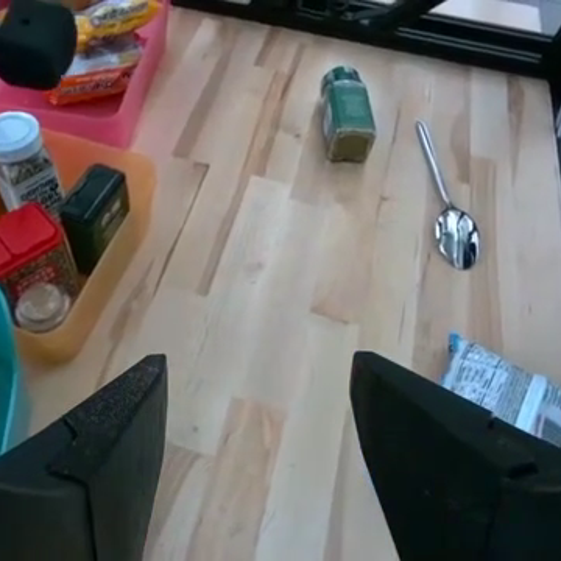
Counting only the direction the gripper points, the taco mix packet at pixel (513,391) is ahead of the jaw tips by 20.0 centimetres.
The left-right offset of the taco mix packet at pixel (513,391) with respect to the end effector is 19.2 centimetres to the right.
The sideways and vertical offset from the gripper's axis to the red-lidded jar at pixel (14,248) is 15.3 centimetres to the left and 4.2 centimetres down.
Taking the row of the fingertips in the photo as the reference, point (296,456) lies below it.
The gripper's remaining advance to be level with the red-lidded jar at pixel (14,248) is 24.7 centimetres.
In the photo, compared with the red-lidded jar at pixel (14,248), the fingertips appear lower.
